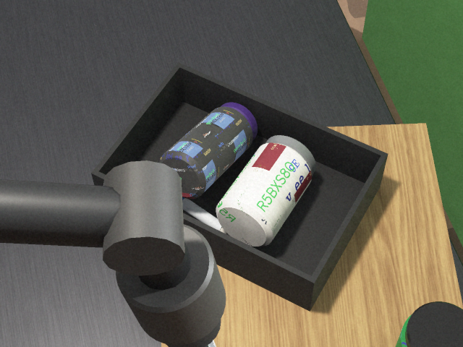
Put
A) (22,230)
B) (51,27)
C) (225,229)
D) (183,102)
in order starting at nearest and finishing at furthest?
(22,230), (225,229), (183,102), (51,27)

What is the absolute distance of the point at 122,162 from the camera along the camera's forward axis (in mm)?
1110

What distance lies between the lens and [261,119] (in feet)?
3.741

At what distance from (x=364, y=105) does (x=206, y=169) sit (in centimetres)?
28.3

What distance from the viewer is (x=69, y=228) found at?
55.0cm

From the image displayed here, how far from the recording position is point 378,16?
2.065 metres

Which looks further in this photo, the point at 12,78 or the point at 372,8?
the point at 372,8

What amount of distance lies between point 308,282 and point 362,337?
0.103 metres

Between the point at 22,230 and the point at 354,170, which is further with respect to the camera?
the point at 354,170

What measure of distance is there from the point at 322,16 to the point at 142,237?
82.3 cm

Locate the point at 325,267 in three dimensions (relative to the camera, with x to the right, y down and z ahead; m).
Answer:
(0.106, 0.107, 0.997)

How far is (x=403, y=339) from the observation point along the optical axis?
891mm

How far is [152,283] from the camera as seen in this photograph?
2.032 ft

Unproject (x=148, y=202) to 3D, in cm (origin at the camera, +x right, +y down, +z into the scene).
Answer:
(-5.2, 1.8, 55.4)

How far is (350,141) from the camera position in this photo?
1.078 metres

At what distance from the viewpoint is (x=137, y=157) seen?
1.145 meters

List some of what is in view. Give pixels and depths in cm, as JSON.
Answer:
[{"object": "jar", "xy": [266, 191], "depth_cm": 102.7}]

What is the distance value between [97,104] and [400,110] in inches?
41.00
